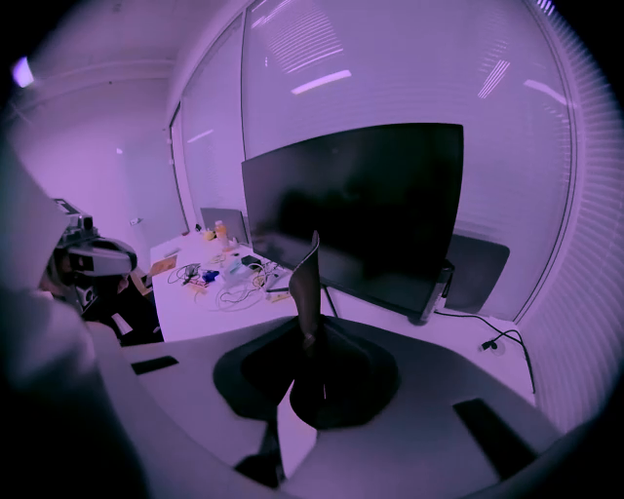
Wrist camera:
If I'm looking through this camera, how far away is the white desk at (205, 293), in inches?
approximately 20.4 inches
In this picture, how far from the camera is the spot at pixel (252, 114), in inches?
approximately 21.1 inches
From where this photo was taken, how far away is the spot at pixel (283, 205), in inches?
approximately 15.7 inches
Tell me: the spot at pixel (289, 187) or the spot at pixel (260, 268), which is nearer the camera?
the spot at pixel (289, 187)
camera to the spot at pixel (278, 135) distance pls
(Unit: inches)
approximately 20.1 inches
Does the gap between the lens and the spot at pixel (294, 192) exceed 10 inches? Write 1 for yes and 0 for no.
1
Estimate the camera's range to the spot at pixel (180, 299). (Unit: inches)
approximately 18.8 inches
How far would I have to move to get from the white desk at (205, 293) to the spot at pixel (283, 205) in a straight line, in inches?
approximately 19.4 inches
